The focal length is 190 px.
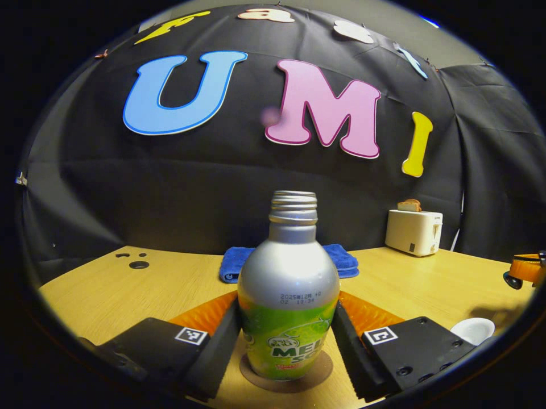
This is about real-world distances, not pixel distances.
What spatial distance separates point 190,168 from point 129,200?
0.205 metres

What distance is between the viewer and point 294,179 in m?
0.452

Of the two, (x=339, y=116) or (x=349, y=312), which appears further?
(x=339, y=116)

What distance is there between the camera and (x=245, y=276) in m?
0.094

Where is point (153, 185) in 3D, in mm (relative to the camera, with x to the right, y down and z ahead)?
(-298, -54, 381)

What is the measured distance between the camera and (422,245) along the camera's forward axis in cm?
42.0

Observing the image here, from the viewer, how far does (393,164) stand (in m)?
0.509

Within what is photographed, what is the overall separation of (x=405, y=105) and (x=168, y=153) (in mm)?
815

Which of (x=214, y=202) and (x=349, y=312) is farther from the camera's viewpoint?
(x=214, y=202)

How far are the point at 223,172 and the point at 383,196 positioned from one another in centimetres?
50.2

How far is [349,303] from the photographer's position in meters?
0.100

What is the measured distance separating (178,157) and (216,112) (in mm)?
148

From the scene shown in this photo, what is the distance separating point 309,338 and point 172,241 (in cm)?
46.0

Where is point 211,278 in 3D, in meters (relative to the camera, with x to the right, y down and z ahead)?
(-0.132, 0.176, 0.340)

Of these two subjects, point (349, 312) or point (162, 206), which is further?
point (162, 206)

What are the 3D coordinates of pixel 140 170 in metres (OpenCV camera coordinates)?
(-0.337, -0.099, 0.362)

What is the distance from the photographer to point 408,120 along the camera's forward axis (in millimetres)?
478

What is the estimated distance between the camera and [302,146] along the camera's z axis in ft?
1.417

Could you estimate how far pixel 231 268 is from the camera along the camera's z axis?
1.124 feet

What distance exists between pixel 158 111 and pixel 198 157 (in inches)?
7.21

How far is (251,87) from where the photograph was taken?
36.5cm
